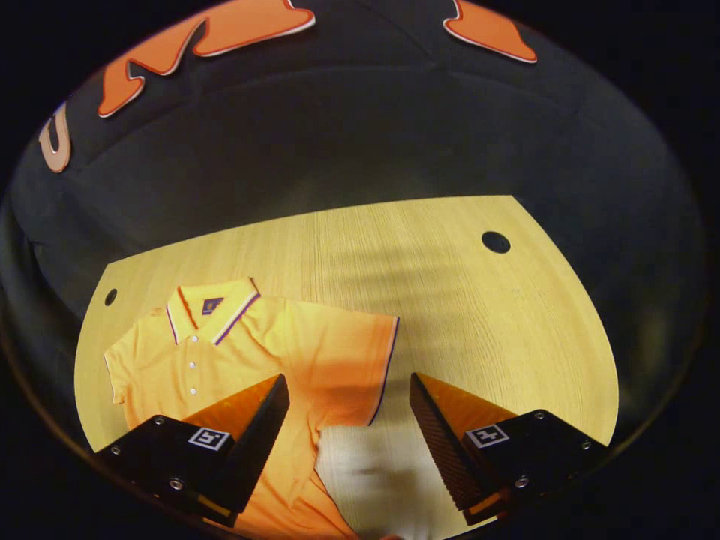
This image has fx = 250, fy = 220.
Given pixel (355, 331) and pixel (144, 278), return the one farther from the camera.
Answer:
pixel (144, 278)
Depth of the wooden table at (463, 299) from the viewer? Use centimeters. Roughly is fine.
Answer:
approximately 29 cm
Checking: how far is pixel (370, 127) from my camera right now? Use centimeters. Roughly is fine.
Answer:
approximately 28 cm
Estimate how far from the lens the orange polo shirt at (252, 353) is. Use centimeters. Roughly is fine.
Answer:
approximately 25 cm
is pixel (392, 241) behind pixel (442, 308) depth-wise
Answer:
yep
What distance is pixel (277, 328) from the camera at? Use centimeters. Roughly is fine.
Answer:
approximately 27 cm
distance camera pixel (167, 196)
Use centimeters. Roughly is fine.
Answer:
approximately 31 cm
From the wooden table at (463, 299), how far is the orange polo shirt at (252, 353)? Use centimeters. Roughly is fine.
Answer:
approximately 27 cm
